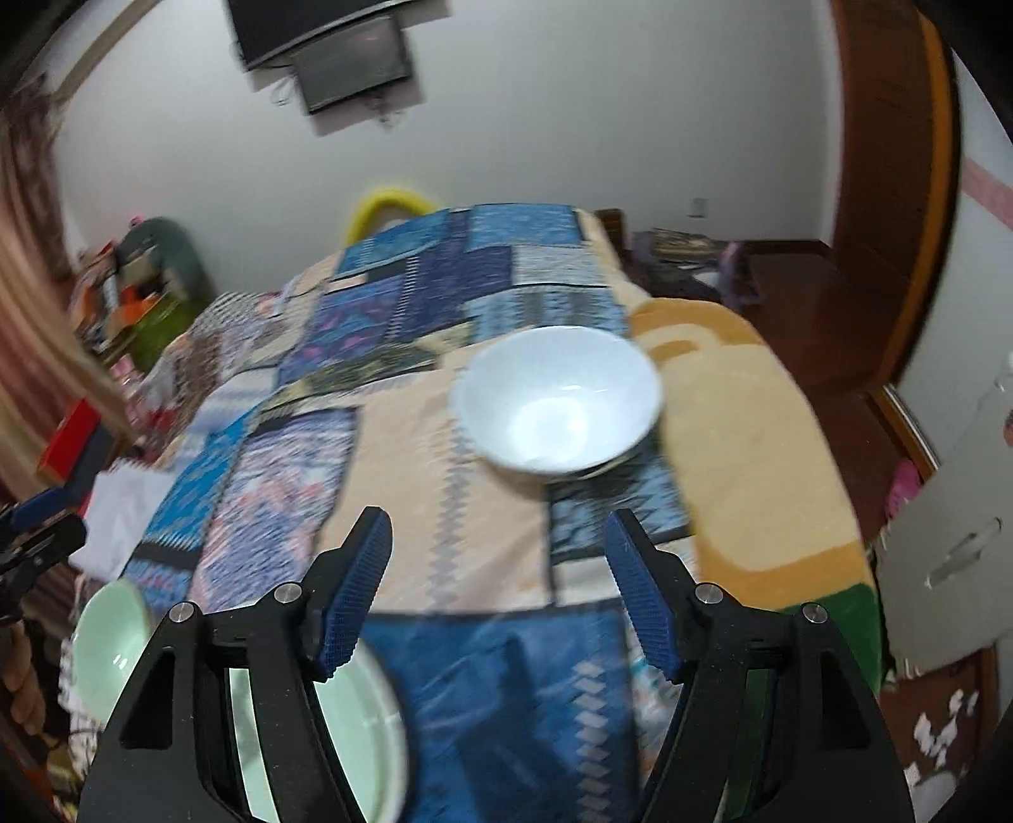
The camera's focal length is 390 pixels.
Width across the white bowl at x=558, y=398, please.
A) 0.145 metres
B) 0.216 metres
A) 0.145 metres
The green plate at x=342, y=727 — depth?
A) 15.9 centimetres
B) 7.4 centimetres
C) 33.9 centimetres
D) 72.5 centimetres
A) 15.9 centimetres
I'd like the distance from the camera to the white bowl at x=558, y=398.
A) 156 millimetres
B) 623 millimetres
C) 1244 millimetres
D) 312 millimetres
D) 312 millimetres
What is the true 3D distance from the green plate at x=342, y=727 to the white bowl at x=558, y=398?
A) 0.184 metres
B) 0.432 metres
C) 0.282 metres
C) 0.282 metres
